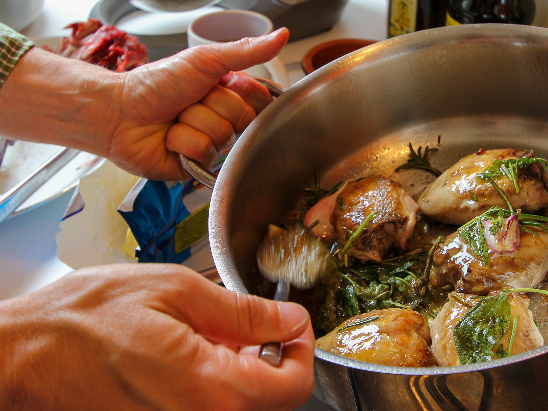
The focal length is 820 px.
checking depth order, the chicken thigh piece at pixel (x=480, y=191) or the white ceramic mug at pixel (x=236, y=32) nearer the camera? chicken thigh piece
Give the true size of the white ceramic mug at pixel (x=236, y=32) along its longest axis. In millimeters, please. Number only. 114
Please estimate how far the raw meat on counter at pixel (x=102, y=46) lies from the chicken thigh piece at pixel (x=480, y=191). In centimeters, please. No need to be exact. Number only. 47
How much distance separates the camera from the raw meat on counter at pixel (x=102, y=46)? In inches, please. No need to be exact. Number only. 36
